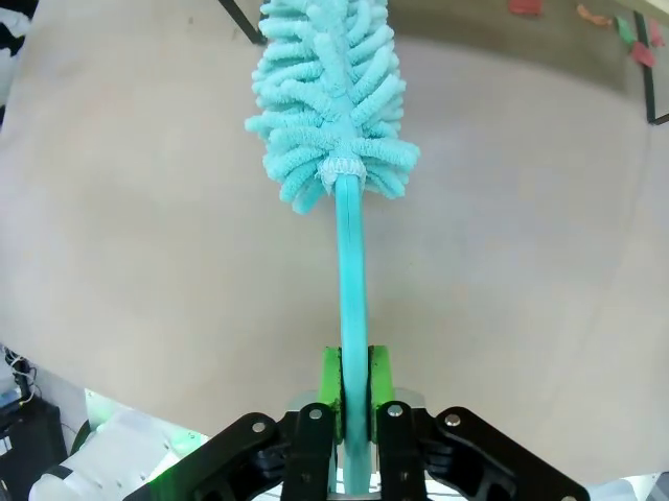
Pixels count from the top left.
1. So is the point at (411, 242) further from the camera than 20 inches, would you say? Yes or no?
No.
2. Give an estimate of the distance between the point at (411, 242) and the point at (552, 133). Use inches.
6.5 inches.
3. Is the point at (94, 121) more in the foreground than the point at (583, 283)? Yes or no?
No.
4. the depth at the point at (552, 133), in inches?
11.1 inches.
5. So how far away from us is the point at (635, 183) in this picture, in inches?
10.7 inches.
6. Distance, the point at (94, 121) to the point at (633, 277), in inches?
23.0 inches.
